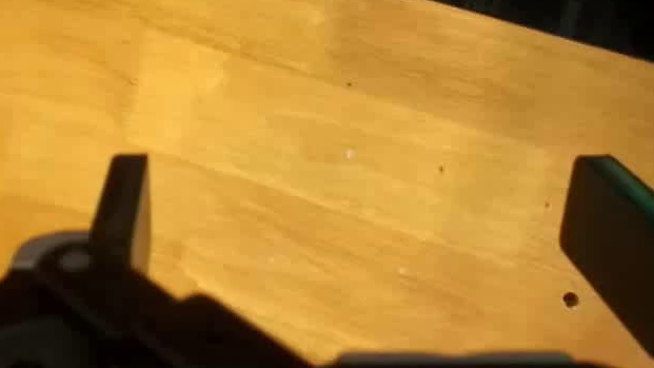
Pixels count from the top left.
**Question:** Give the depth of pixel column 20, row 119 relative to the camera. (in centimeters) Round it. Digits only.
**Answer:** 54

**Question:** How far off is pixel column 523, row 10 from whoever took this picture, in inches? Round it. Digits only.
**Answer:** 48

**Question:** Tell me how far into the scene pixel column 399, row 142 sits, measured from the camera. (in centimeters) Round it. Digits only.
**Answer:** 51

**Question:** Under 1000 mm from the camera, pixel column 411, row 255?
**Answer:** yes

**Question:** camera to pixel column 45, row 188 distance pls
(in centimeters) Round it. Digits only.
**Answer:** 54

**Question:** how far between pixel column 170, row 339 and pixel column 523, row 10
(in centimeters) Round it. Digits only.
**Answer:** 120

